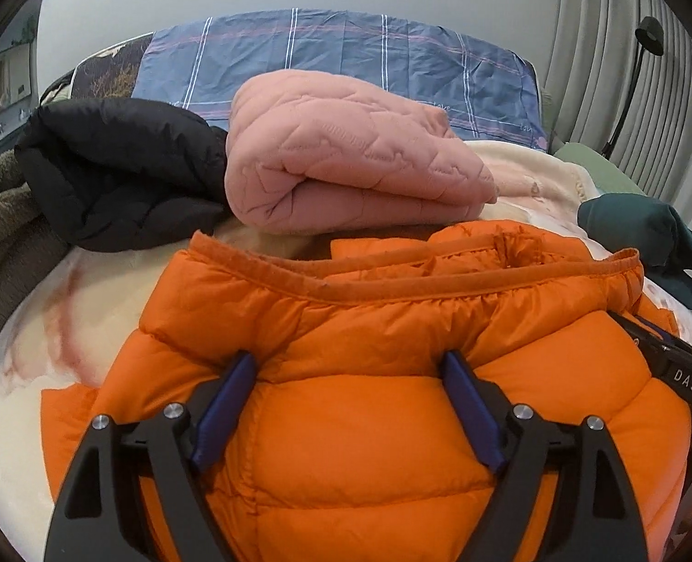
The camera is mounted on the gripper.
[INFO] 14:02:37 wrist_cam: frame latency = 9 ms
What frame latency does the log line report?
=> The log line reports a frame latency of 9 ms.
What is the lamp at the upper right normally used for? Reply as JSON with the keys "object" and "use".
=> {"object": "lamp", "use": "giving light"}
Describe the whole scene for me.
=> A two-jawed gripper is reaching toward a puffy quilted garment on what looks like a bed with a pale cover. Other folded or rolled soft items lie behind it, with a checked blue cloth at the back. Grey curtains hang on the right.
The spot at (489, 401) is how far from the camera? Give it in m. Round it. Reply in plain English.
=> 0.08 meters, roughly.
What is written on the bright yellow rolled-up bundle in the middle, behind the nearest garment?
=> The bundle is pink, not yellow.
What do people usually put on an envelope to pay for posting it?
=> A postage stamp
